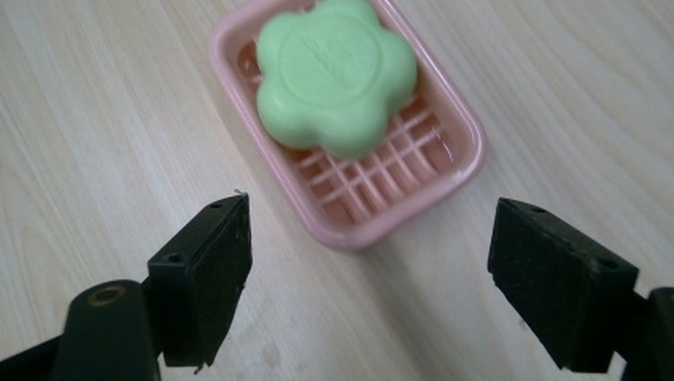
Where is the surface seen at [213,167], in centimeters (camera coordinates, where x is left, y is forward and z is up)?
(6.4, 18.0, 1.2)

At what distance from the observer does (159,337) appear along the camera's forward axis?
6.6 cm

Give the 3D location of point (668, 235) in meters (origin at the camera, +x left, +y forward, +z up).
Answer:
(-0.155, 0.161, -0.021)

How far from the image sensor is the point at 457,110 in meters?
0.14

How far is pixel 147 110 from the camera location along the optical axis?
18.8 cm

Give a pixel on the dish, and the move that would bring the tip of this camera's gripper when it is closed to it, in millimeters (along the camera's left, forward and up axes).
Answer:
(468, 150), offset (-45, 30, 23)

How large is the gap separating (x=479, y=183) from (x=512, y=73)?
0.06 meters

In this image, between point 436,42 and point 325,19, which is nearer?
point 325,19

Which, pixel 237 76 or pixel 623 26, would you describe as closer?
pixel 237 76

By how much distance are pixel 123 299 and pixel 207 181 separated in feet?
0.41

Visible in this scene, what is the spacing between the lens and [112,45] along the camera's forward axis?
0.20 m

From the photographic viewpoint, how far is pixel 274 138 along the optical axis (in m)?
0.14

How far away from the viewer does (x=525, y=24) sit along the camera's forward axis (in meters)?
0.18

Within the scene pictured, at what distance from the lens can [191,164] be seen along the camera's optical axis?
18.1cm

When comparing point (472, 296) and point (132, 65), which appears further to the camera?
point (132, 65)

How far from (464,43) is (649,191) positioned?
0.11 m

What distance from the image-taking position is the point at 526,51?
17.8 cm

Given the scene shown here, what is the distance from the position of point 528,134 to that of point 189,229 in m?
0.16

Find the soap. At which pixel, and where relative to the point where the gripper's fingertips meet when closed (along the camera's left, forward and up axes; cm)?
(334, 72), offset (0.9, 1.4, 5.0)
